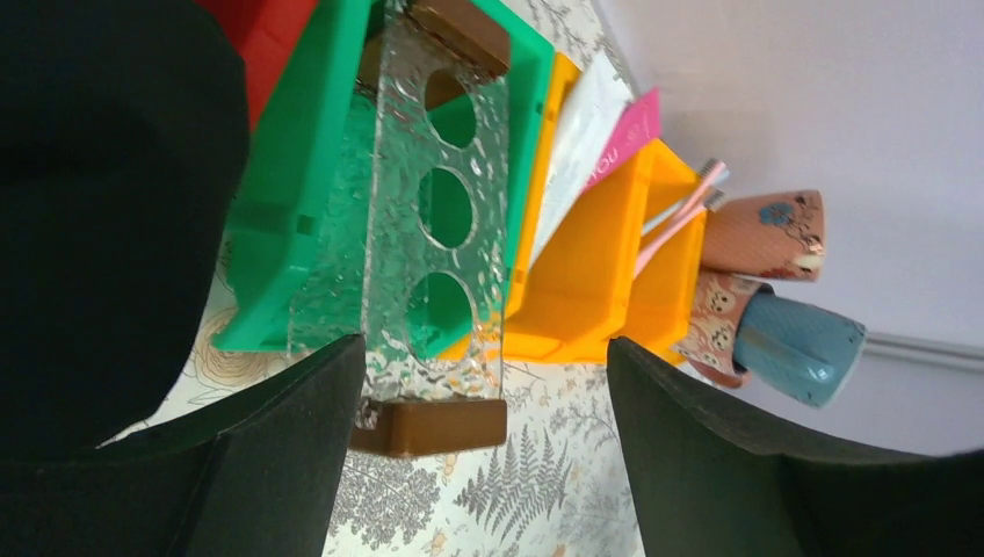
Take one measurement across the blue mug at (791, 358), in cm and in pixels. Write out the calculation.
Real span ≈ 7.6 cm
Opposite edges: (779, 390), (812, 306)
Span in the image = √((812 − 779)² + (390 − 306)²) = 90 px
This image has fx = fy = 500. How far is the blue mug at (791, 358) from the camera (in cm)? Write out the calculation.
Depth = focal length × real span ÷ span in the image = 500 × 7.6 ÷ 90 = 42.2 cm
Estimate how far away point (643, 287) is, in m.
0.456
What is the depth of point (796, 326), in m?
0.405
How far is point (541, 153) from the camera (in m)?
0.267
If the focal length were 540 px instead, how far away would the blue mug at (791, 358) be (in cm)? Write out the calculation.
Depth = focal length × real span ÷ span in the image = 540 × 7.6 ÷ 90 = 45.6 cm
